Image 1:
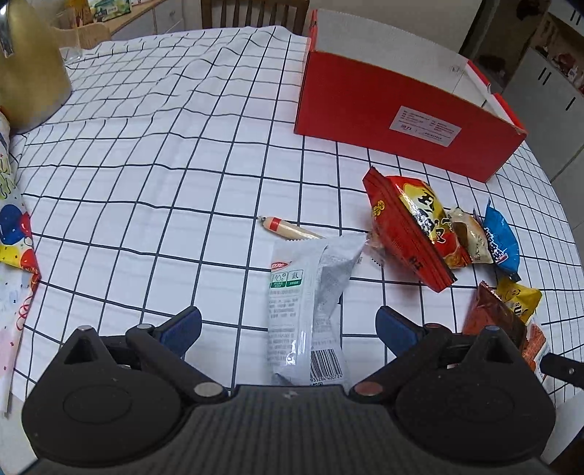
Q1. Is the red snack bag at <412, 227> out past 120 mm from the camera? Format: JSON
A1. {"value": true}

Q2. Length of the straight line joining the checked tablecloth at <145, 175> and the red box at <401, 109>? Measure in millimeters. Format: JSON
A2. {"value_mm": 272}

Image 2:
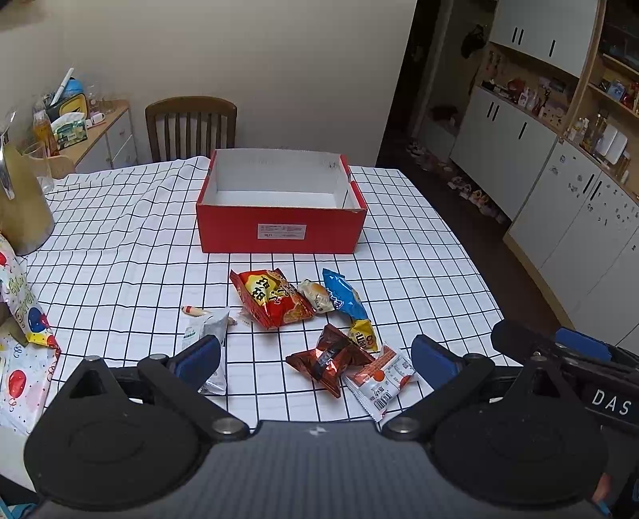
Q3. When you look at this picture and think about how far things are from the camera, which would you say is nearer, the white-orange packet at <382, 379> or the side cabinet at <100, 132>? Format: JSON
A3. {"value": "white-orange packet"}

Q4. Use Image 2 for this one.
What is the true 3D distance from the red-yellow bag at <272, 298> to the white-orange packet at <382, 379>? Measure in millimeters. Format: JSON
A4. {"value_mm": 189}

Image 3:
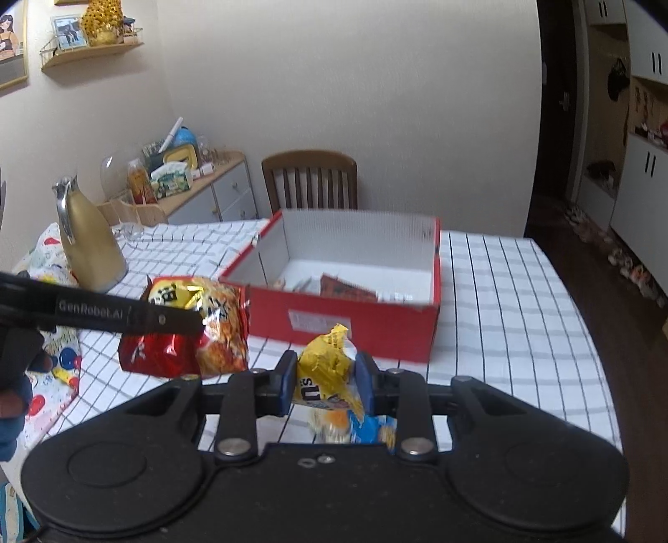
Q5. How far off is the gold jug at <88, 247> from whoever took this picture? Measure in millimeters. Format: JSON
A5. {"value_mm": 548}

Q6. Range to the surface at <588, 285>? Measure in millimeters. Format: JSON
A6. {"value_mm": 1498}

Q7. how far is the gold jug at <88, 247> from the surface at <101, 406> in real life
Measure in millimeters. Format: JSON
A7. {"value_mm": 384}

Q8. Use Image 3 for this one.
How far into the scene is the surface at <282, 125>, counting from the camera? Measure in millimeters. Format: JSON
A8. {"value_mm": 1195}

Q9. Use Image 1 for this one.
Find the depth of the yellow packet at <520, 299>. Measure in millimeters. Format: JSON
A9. {"value_mm": 196}

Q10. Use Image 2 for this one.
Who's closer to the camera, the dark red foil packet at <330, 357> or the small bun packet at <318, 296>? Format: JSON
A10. {"value": "dark red foil packet"}

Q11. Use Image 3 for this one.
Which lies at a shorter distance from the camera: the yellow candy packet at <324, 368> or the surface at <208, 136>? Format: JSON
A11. {"value": "yellow candy packet at <324, 368>"}

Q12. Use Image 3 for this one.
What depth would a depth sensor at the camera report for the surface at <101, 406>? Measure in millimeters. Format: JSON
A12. {"value_mm": 359}

